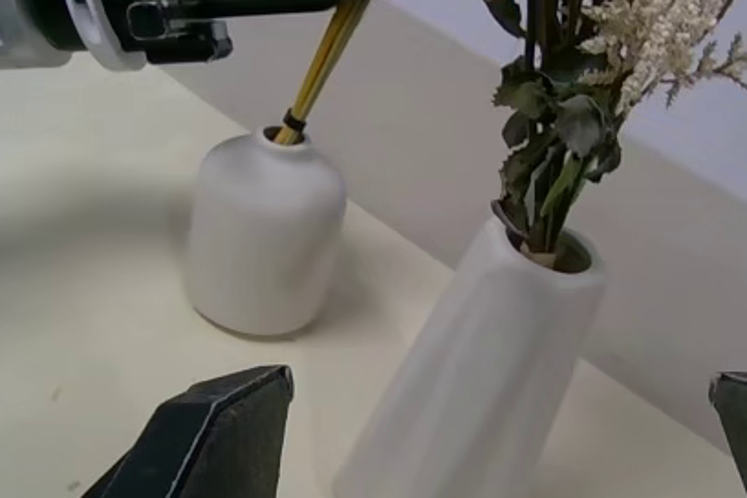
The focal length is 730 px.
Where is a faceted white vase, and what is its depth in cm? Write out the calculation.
Position in the image: (433, 482)
Edges: (399, 370), (547, 435)
Span in the image = sqrt((547 - 399)**2 + (435 - 370)**2) = 162 px
Real span ~ 6.0 cm
Depth = focal length * real span / span in the image = 730 * 6.0 / 162 = 27.0 cm
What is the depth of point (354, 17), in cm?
32.6
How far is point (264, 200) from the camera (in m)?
0.332
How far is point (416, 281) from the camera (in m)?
0.471
